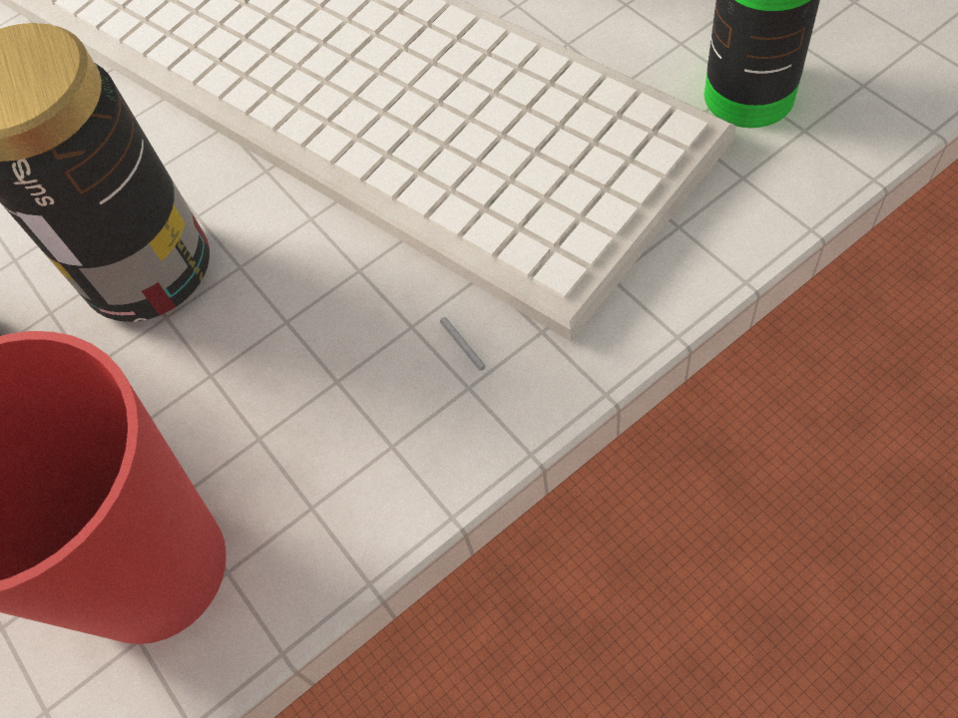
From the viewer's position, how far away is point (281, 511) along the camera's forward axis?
383 millimetres

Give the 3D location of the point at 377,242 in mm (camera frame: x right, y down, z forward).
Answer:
(-47, -53, 442)

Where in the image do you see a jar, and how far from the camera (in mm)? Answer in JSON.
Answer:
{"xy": [91, 179], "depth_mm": 355}

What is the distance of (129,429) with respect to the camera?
279 millimetres

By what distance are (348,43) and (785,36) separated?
211 mm

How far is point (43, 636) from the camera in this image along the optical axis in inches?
14.50

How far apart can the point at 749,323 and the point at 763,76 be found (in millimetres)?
108

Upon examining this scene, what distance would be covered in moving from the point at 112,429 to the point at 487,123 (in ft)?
0.714

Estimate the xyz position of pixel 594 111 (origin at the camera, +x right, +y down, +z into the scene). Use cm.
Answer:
(5.3, -11.4, 44.4)

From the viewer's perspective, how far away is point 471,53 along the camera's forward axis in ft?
1.542

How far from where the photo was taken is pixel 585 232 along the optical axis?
41.1 centimetres

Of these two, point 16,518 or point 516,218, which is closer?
point 16,518

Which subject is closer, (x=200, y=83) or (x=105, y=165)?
(x=105, y=165)

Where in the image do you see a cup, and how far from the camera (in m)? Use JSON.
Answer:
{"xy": [65, 479], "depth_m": 0.355}

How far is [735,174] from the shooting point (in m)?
0.439

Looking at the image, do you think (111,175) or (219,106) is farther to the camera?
(219,106)

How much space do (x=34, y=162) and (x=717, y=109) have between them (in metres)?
0.295

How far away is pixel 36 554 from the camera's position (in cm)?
34.9

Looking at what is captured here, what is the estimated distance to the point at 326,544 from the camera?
37.4 centimetres
